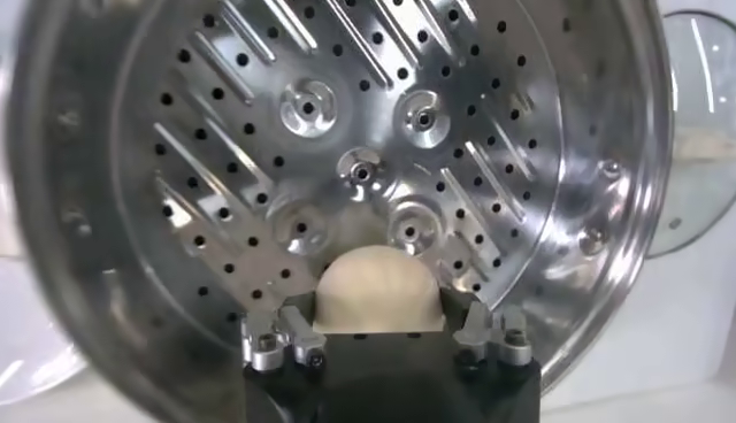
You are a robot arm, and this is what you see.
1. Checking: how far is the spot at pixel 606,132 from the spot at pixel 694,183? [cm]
37.0
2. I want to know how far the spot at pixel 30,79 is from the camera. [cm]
13.2
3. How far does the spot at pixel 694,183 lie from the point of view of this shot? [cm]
47.3
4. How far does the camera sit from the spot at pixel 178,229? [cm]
22.3
